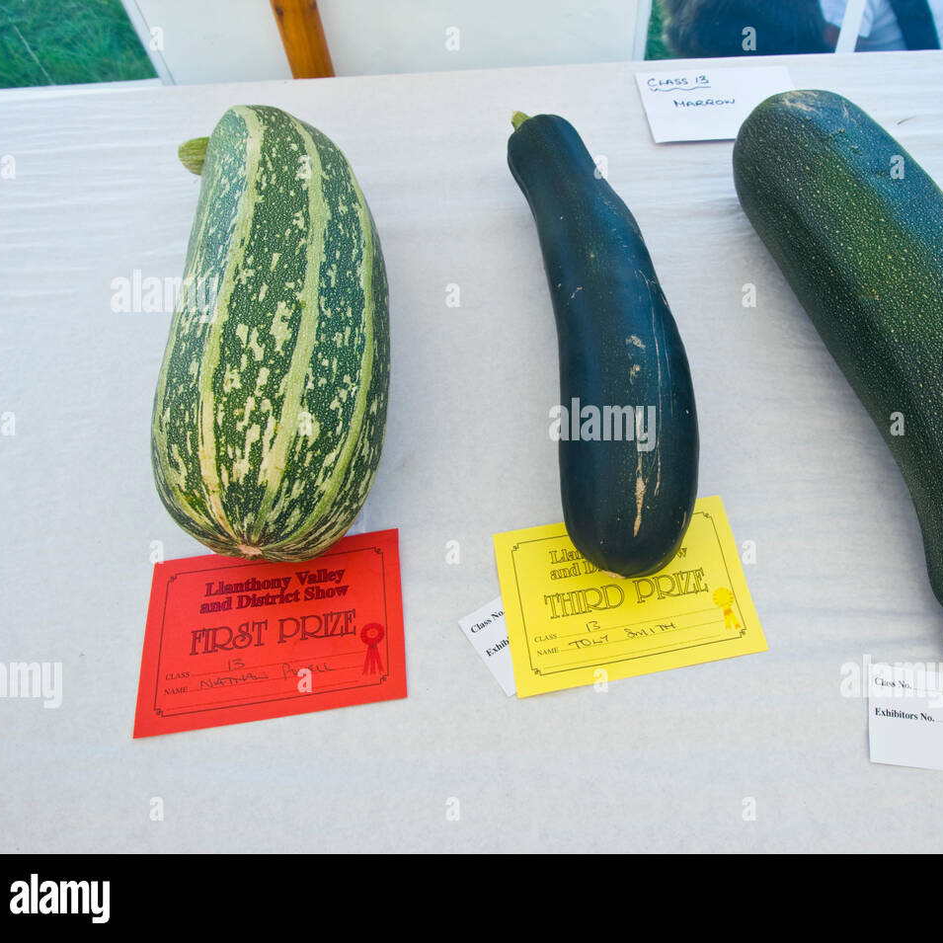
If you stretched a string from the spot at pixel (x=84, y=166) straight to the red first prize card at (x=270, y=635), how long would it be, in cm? around 42.9 cm
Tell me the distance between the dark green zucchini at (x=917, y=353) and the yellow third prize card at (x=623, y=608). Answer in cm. around 21.7 cm
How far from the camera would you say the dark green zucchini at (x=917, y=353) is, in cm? around 49.1 cm
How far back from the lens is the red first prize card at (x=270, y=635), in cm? around 47.9 cm
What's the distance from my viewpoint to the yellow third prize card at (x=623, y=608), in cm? around 49.5 cm
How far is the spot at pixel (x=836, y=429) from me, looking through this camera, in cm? around 57.1 cm
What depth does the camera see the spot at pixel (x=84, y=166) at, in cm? around 67.0 cm
